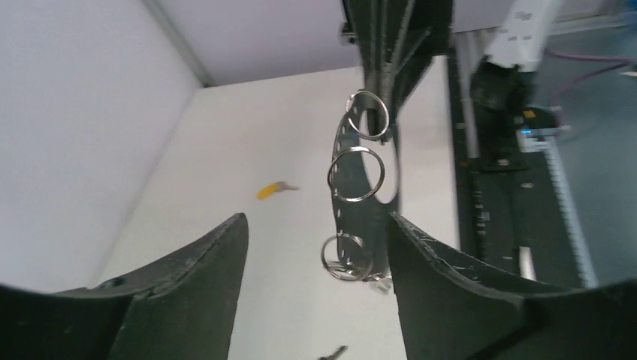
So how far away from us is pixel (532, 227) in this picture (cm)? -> 47.9 cm
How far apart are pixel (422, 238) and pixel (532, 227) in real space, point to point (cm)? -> 46.7 cm
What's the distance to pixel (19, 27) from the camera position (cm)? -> 56.3 cm
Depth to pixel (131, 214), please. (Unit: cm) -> 75.9 cm
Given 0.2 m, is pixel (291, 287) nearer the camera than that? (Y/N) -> N
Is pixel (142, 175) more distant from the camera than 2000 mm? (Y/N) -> N
